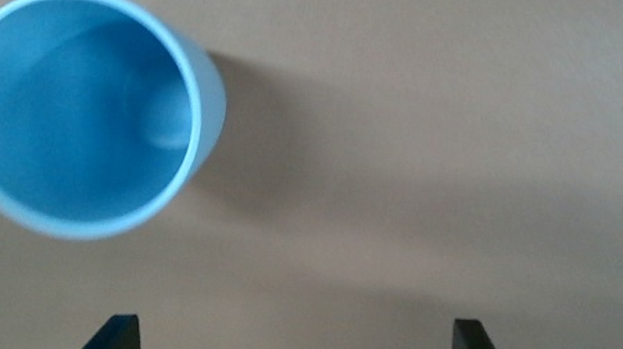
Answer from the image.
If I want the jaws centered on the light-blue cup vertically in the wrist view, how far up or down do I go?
Looks like 0.062 m up.

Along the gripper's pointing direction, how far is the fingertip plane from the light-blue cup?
That'd be 0.083 m.

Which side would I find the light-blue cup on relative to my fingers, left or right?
Left.

